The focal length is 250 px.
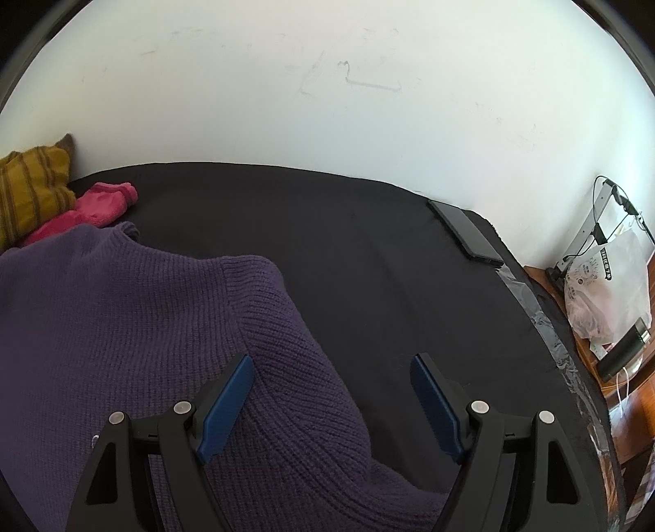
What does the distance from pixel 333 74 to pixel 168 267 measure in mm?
329

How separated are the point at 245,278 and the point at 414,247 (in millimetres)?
209

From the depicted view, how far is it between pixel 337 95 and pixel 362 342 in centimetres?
33.3

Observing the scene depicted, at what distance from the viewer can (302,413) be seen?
102mm

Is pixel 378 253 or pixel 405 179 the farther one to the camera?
pixel 405 179

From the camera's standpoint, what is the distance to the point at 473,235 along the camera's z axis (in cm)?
34.9

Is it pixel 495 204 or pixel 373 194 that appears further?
pixel 495 204

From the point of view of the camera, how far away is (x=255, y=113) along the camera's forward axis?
0.290 meters

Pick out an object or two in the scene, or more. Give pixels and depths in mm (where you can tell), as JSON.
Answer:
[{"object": "dark bottle", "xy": [622, 348]}, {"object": "black table cover", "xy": [369, 254], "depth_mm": 252}, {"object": "purple knit sweater", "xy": [135, 327], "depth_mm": 115}, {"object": "white plastic bag", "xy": [606, 287]}, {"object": "metal stand", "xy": [590, 229]}]

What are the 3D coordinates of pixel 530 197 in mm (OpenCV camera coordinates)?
(483, -214, 443)

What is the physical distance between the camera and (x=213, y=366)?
0.361ft

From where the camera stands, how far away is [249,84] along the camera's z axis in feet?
0.838

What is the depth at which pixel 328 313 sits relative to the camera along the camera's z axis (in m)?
0.187

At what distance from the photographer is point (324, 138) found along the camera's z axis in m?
0.334

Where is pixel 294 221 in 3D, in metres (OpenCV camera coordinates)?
(-0.040, -0.070, 0.267)

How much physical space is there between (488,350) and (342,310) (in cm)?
13.9

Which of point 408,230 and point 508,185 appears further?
point 508,185

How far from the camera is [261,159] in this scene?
1.124ft
